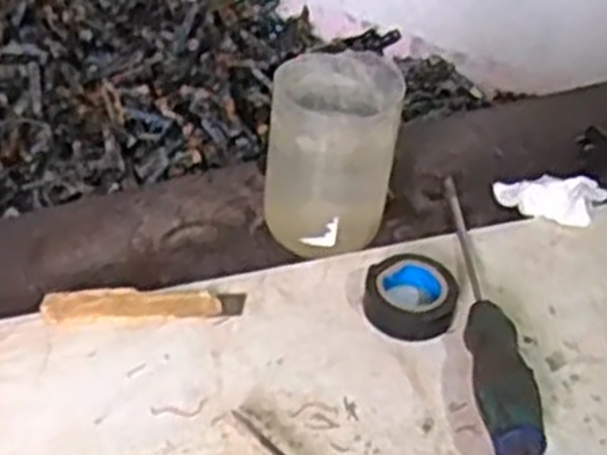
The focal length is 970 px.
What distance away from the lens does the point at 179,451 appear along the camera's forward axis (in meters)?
0.46

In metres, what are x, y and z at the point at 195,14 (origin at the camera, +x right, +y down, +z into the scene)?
(-0.159, -0.314, 1.440)

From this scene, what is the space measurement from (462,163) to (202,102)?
71.2cm

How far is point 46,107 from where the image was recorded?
1.35 meters

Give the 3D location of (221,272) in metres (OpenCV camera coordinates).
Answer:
(-0.048, 0.027, 0.575)

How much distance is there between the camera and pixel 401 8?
54.03 inches

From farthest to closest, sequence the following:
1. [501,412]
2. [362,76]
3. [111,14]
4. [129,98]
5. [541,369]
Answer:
[111,14], [129,98], [362,76], [541,369], [501,412]

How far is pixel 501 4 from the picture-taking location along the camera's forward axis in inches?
51.38

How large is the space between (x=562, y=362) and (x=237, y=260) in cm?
19.6

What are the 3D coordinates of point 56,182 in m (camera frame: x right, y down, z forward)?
(-0.314, -0.058, 1.234)

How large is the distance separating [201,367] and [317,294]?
0.09 meters

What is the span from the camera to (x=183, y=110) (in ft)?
4.33

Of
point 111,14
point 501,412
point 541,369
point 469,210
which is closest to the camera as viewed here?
point 501,412

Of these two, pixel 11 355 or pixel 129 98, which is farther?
pixel 129 98

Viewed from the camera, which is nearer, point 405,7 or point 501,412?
point 501,412

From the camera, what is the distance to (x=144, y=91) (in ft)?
4.39

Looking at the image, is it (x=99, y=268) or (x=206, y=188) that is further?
(x=206, y=188)

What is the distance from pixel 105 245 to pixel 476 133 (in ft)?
0.91

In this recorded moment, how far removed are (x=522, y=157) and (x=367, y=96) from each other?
0.15 meters

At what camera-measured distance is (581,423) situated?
49.5cm

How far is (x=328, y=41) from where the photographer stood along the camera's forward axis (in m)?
1.43

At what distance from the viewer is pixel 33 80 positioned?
4.494 ft

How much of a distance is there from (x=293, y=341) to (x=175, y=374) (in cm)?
6.7
